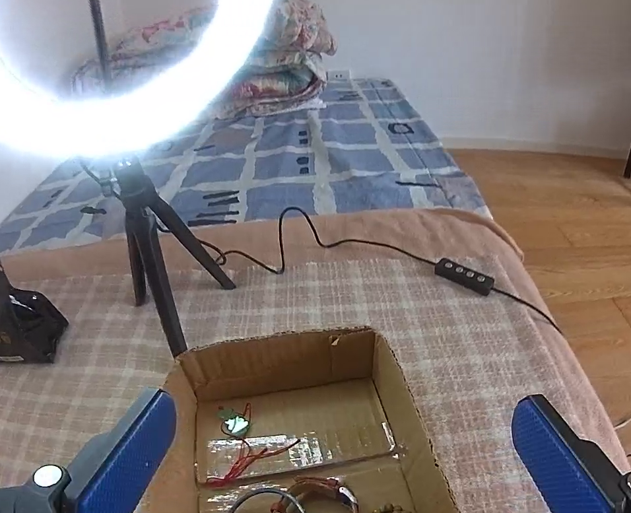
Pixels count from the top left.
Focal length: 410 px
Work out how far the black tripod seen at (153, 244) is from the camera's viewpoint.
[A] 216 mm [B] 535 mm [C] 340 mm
[C] 340 mm

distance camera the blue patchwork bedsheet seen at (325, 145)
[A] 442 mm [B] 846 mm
[B] 846 mm

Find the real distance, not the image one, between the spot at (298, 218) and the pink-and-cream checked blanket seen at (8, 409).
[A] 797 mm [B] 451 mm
[B] 451 mm

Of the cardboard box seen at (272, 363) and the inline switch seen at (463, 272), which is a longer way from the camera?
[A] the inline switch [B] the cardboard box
[A] the inline switch

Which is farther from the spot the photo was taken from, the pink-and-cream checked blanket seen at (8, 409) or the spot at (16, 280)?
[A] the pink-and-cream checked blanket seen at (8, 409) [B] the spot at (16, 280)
[B] the spot at (16, 280)

